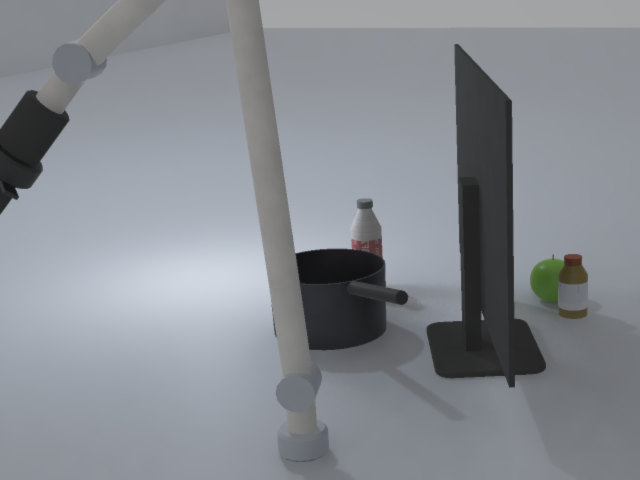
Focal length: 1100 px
Quick one: depth of the bottle at (573, 288)? Give it in m.
Approx. 1.86 meters
How far apart are the bottle at (573, 288) and the spot at (341, 301) in real space, point to point? Give it in m.
Approx. 0.40 meters
Does the gap between the lens and the monitor at (484, 240) exceed 2 meters?
No
Using depth, how far is the monitor at (484, 240) from the pot at (344, 302)? Give it in m.
Approx. 0.27 meters
Verify: the pot at (344, 302) has smaller depth from the camera than the spot at (1, 189).
No
How far from the spot at (483, 344) is the spot at (258, 179)? Give it in m.
Approx. 0.59 meters
